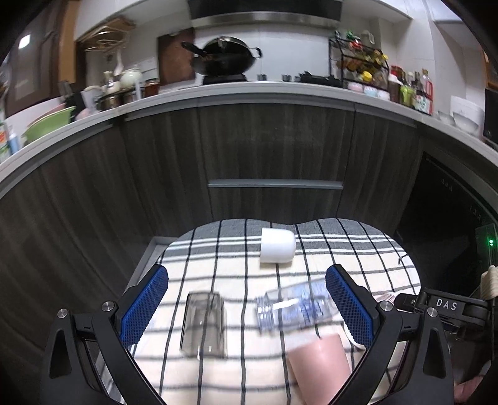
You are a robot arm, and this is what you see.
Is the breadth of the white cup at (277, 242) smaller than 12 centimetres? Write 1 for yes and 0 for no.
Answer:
1
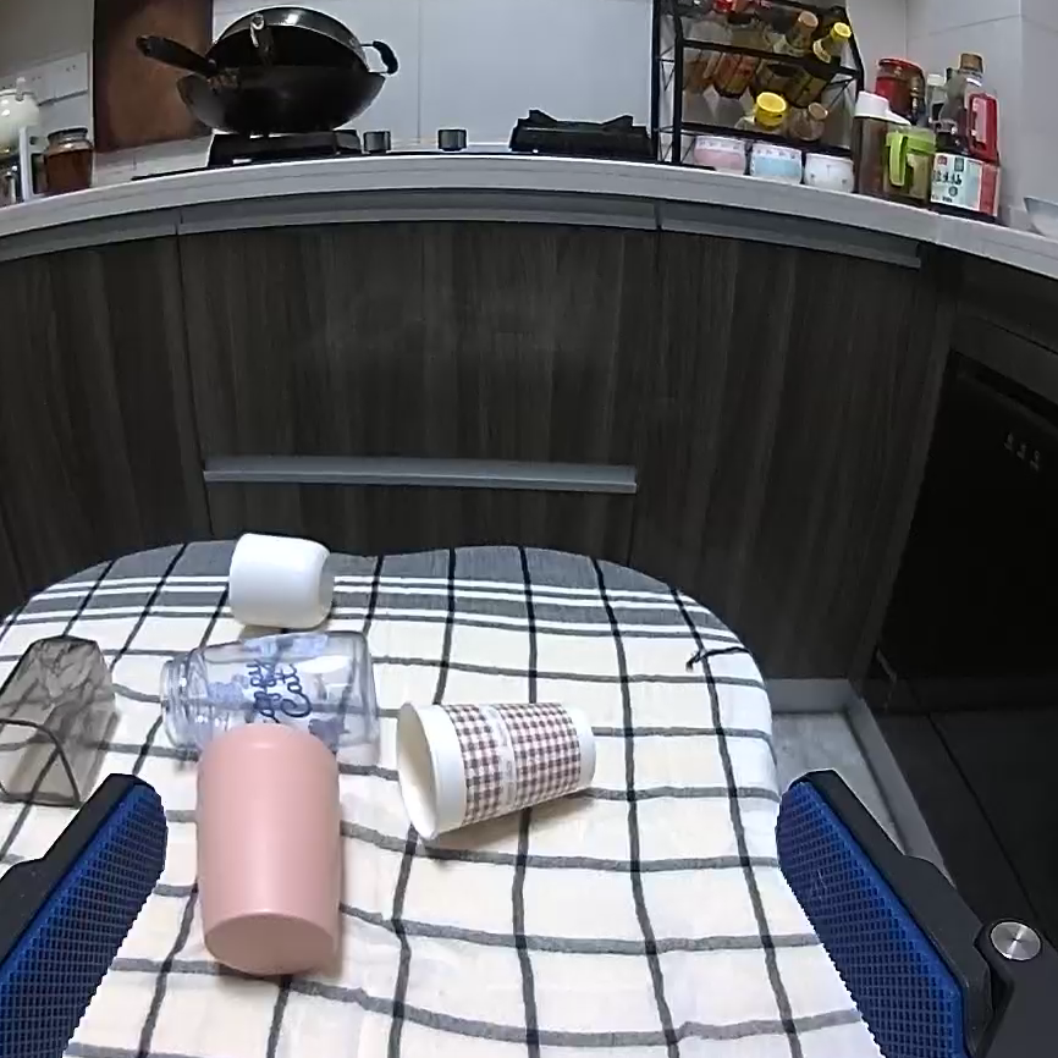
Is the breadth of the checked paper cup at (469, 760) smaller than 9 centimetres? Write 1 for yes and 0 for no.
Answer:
1
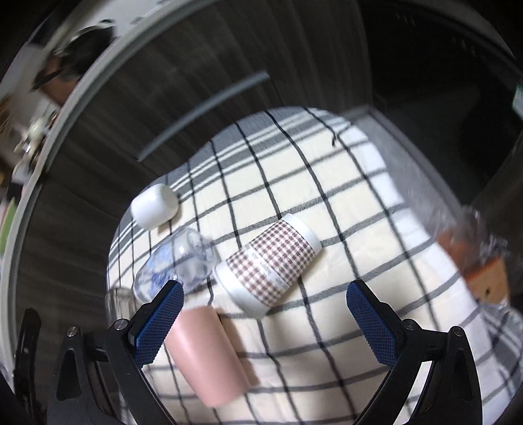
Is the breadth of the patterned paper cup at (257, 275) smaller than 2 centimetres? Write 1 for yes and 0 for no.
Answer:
0
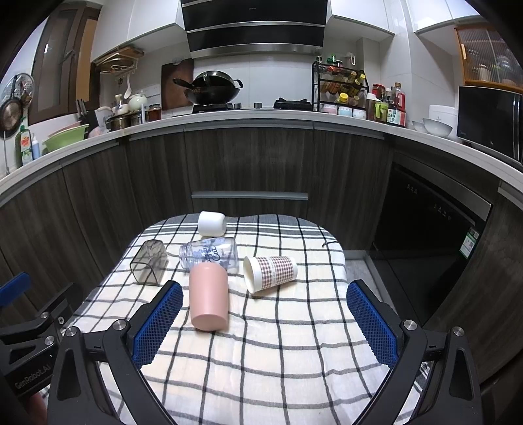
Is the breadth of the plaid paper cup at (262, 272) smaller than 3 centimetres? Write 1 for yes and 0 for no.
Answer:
0
